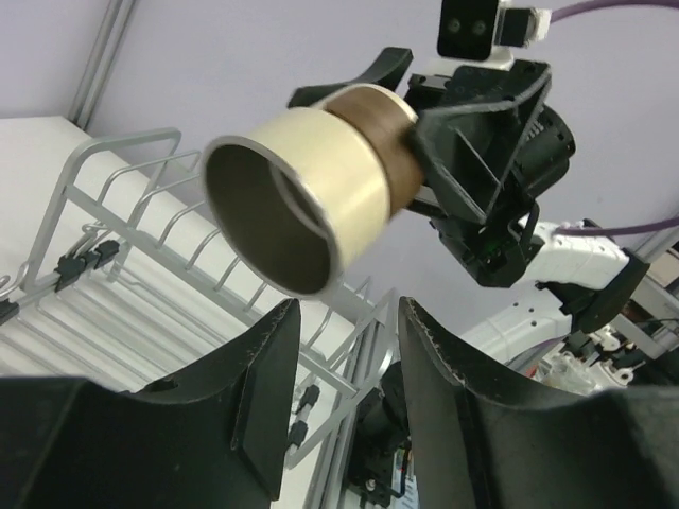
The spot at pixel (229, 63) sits 0.756 m from the camera.
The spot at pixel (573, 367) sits 0.939 m from the camera.
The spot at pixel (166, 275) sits 0.618 m from the camera.
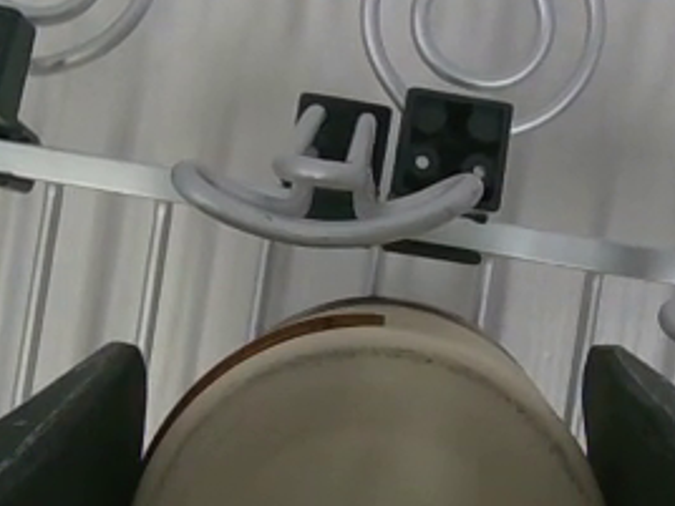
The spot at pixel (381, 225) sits 0.143 m from the camera.
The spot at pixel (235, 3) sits 0.256 m from the camera.
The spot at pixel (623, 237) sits 0.254 m from the camera.
